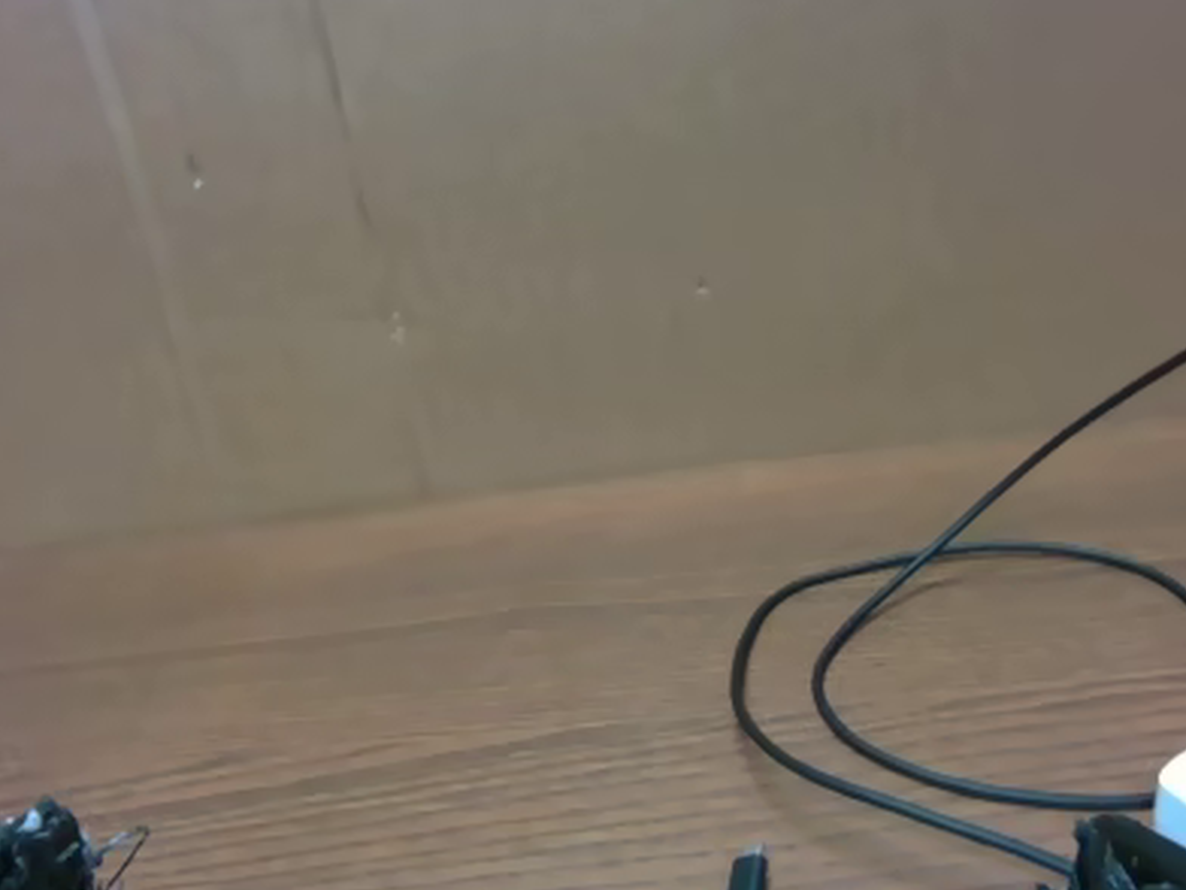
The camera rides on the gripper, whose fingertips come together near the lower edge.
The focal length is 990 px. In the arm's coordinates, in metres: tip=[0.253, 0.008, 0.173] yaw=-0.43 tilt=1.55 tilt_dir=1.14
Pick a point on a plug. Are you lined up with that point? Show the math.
Plug: pixel (748, 876)
Where the gripper would land if lowered vertically: below the picture
Offset right in the picture ≈ 0.022 m
Offset up in the picture ≈ 0.164 m
Picture right, in the arm's axes = (cos(yaw), sin(yaw)) = (cos(-0.43), sin(-0.43)) = (0.909, -0.417)
Picture up, in the arm's axes = (-sin(yaw), cos(yaw)) = (0.417, 0.909)
Move = offset right * picture right + offset up * picture up = 0.022 * (0.909, -0.417) + 0.164 * (0.417, 0.909) = (0.088, 0.140) m
Target = tip + move = (0.253, 0.008) + (0.088, 0.140) = (0.341, 0.148) m
Length of the move = sqrt(0.088^2 + 0.140^2) = 0.165 m
Lined up (within 0.02 m)? 0.165 >= 0.02, so no
